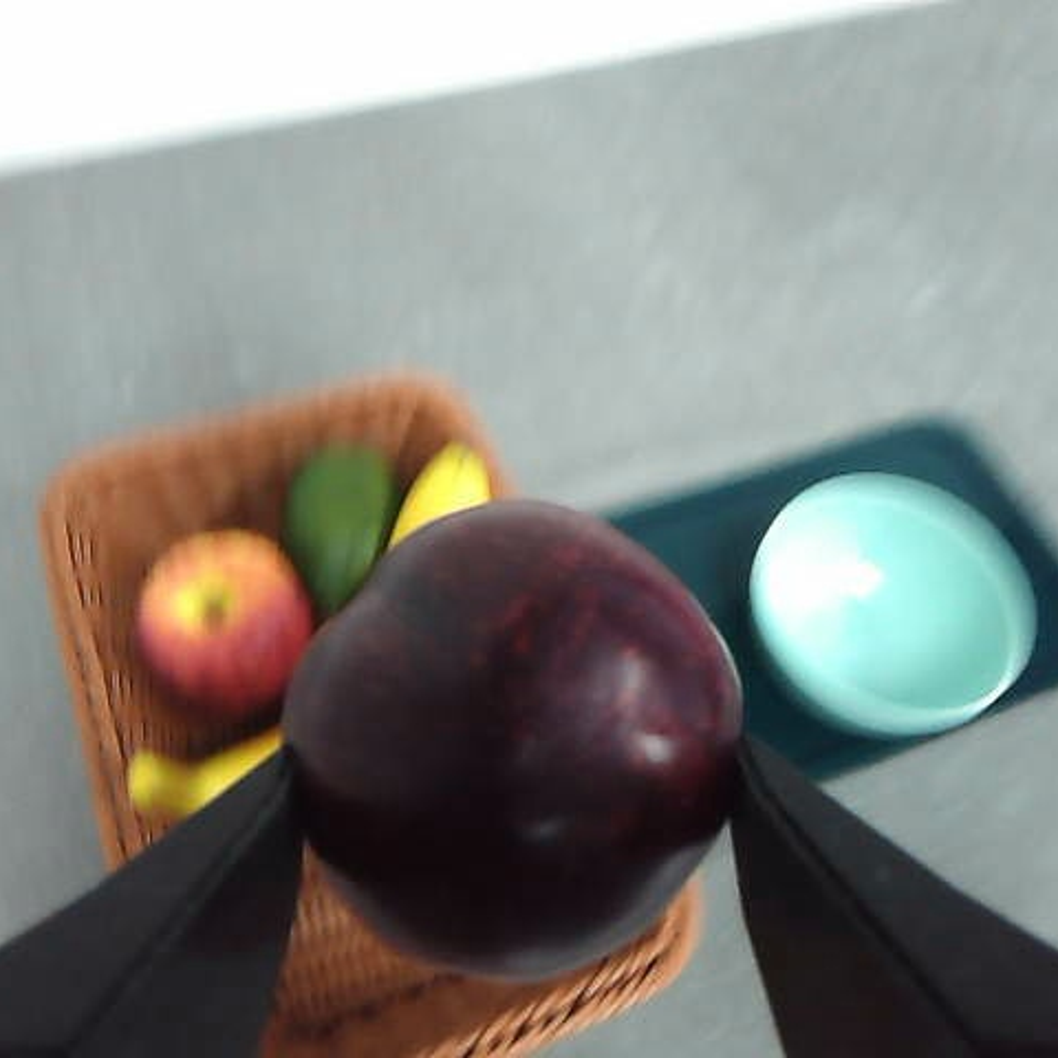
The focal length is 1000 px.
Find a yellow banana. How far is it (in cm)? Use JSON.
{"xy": [452, 483], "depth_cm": 43.5}
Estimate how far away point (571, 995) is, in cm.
35.0
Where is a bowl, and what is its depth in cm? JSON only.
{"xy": [893, 618], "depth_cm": 50.3}
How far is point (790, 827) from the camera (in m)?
0.098
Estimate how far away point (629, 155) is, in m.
0.676
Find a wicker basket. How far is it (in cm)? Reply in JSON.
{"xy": [351, 997], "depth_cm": 39.2}
